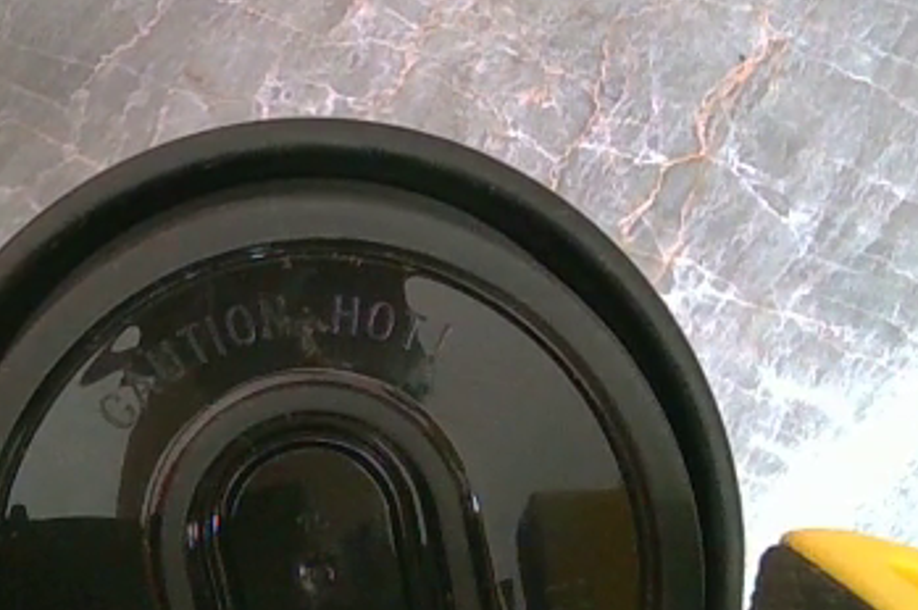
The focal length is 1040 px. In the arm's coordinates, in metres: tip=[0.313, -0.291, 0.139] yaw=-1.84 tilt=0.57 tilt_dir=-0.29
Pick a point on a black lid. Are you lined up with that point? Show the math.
Black lid: at (311, 485)
Spot straight below the gripper: (326, 564)
Offset right in the image ≈ -0.002 m
Offset up in the image ≈ 0.007 m
Image right, in the arm's axes = (cos(yaw), sin(yaw)) = (cos(-1.84), sin(-1.84)) = (-0.266, -0.964)
Image up, in the arm's axes = (-sin(yaw), cos(yaw)) = (0.964, -0.266)
Move = offset right × image right + offset up × image up = -0.002 × (-0.266, -0.964) + 0.007 × (0.964, -0.266) = (0.007, 0.000) m
Goal = tip + move = (0.313, -0.291) + (0.007, 0.000) = (0.320, -0.291) m
Distance to move = √(0.007² + 0.000²) = 0.007 m
Lined up (within 0.02 m)? 0.007 < 0.02, so yes
